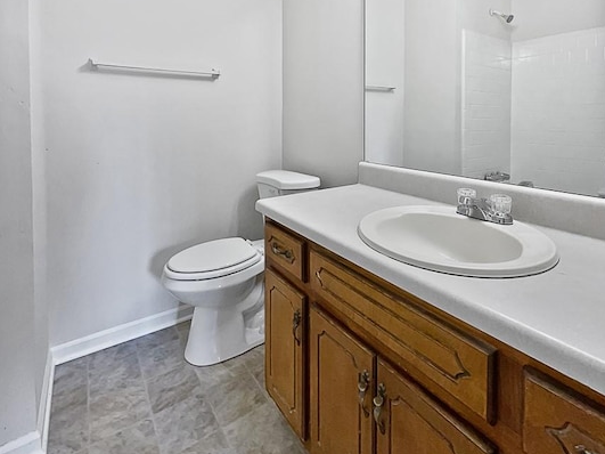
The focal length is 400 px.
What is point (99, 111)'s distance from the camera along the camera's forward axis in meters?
1.84

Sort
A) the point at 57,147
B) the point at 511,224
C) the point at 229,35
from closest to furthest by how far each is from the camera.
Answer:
1. the point at 511,224
2. the point at 57,147
3. the point at 229,35

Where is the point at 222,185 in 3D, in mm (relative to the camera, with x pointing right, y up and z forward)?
(-445, 235, 2244)

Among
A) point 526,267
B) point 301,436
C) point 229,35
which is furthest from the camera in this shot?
point 229,35

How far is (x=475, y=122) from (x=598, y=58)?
369 millimetres

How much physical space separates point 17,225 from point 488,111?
1.49 meters

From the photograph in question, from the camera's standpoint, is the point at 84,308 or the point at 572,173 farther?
the point at 84,308

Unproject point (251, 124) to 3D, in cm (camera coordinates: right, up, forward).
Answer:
(-29, 59, 228)

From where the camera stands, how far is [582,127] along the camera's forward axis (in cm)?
99

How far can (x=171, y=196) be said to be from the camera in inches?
82.4

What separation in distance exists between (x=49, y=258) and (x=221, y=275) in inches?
31.6

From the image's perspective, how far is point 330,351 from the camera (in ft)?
3.38

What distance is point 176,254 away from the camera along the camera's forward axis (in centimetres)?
195

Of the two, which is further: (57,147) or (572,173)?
(57,147)

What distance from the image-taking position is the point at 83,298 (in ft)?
6.36

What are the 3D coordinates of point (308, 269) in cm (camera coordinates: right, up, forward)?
(2, -12, 112)

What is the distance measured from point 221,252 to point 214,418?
0.70 m

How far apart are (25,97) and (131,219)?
85 cm

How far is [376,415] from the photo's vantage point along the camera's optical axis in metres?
0.86

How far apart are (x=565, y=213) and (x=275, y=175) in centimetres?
141

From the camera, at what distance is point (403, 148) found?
154 centimetres

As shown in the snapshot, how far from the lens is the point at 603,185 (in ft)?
3.05

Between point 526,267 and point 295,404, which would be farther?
point 295,404
